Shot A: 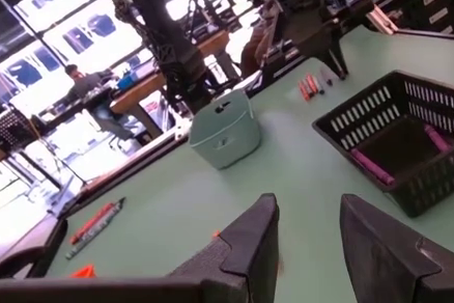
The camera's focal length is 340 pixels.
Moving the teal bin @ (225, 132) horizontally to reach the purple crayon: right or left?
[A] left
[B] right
[B]
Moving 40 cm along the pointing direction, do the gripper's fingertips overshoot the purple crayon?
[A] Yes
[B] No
[A]
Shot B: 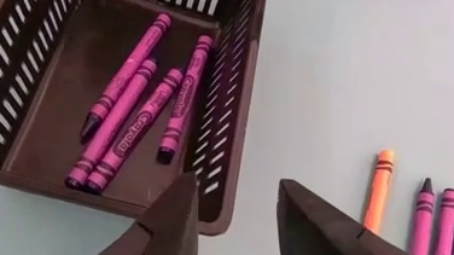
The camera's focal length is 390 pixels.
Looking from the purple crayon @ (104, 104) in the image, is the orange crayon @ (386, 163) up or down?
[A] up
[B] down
[B]
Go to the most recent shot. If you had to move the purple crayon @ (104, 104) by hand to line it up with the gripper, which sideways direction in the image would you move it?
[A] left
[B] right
[B]
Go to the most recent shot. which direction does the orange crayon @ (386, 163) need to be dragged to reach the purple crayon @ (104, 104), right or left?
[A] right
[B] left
[B]
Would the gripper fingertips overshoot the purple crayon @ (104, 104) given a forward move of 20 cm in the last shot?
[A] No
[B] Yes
[B]
